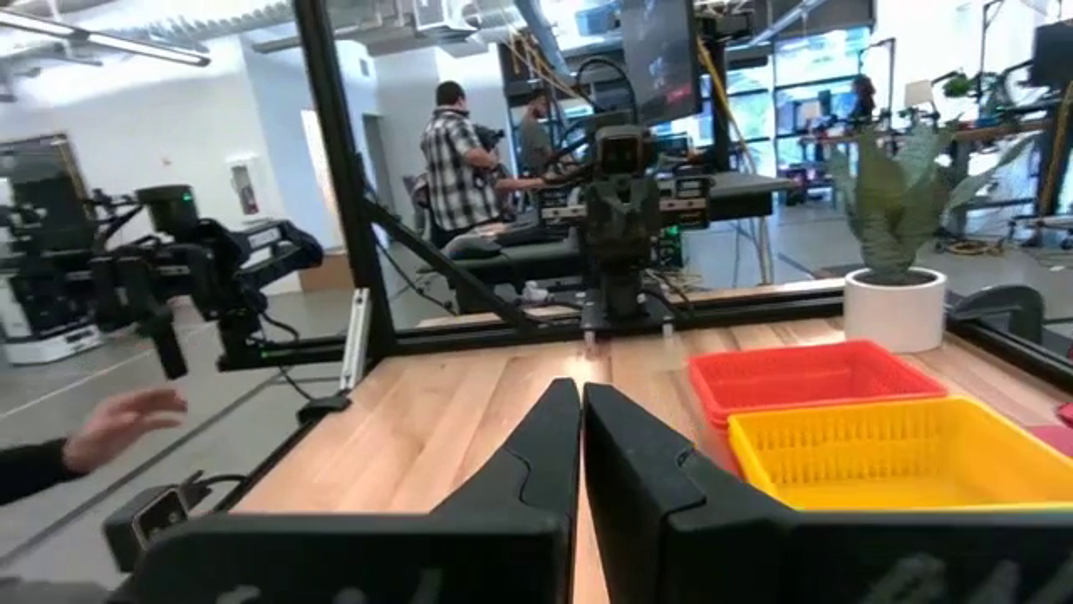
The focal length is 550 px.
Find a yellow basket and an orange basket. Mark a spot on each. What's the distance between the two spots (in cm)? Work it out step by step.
Yellow basket: at (929, 453), depth ≈ 36.2 cm
Orange basket: at (847, 371), depth ≈ 46.9 cm
Offset across the image ≈ 4.3 cm
Depth offset = 46.9 − 36.2 = 10.7 cm
Straight-line distance = √(offset across the image² + depth offset²) = √(4.3² + 10.7²) = 11.5 cm
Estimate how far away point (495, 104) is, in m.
4.734
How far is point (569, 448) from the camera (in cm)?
7.5
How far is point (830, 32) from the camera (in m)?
4.115
